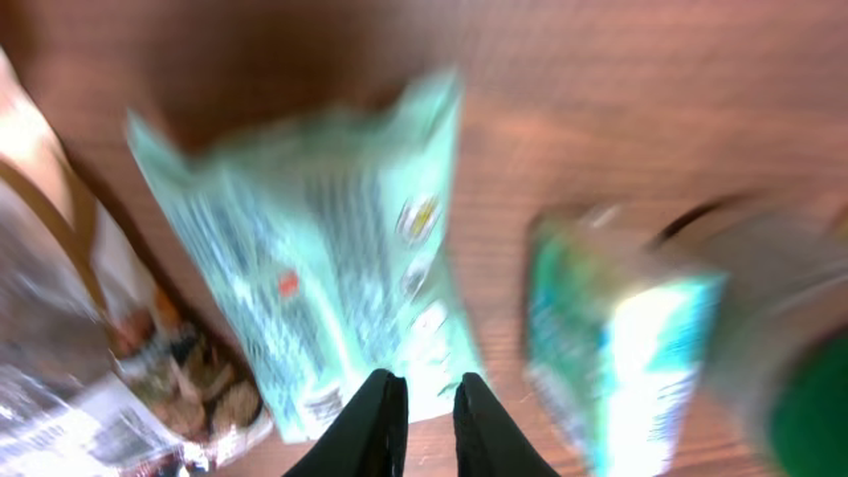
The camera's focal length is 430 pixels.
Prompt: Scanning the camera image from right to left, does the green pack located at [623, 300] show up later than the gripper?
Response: no

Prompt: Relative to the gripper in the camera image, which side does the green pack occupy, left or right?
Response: right

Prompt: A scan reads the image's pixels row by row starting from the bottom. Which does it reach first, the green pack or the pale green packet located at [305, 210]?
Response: the green pack

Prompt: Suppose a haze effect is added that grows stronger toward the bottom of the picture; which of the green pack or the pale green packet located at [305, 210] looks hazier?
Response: the green pack

